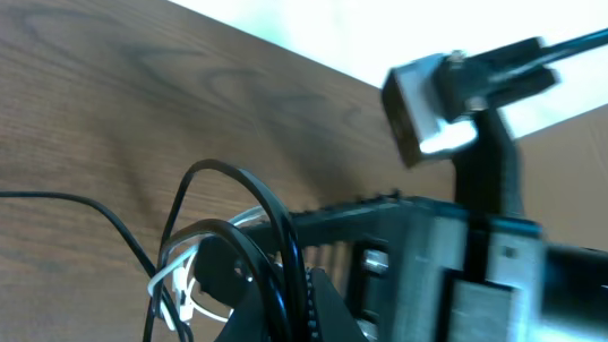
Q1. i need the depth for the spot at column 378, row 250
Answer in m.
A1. 0.114 meters

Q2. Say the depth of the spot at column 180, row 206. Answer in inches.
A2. 15.7 inches

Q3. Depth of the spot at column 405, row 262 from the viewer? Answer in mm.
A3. 106 millimeters

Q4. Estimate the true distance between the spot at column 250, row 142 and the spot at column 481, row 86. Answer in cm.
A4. 37.2 centimeters

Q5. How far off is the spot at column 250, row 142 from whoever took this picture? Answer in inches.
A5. 19.0 inches

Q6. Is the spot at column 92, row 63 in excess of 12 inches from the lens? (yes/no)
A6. yes

